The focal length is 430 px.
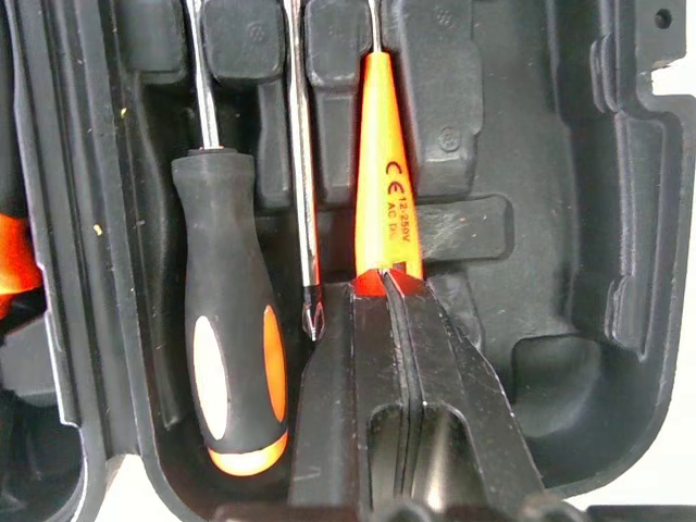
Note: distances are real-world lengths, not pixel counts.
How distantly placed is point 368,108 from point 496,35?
1.81 inches

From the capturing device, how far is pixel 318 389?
6.3 cm

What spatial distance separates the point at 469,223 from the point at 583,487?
0.253 ft

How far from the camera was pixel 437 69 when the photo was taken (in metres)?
0.10

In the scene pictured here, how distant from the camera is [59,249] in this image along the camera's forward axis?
0.303 ft

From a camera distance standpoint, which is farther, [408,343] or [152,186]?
[152,186]

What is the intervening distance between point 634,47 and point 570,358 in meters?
0.09

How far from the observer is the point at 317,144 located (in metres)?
0.11

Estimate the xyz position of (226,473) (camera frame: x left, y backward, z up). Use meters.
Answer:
(0.031, -0.110, -0.054)

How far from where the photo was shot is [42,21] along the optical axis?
8.8 cm

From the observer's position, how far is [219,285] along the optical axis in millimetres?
101

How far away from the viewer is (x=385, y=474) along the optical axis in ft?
0.21

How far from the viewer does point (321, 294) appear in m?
0.11

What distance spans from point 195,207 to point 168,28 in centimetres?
4.0

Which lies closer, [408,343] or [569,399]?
[408,343]

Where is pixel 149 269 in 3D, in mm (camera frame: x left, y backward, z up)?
(46, -100, -1)

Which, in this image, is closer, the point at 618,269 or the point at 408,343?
the point at 408,343

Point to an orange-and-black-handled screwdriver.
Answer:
(231, 360)
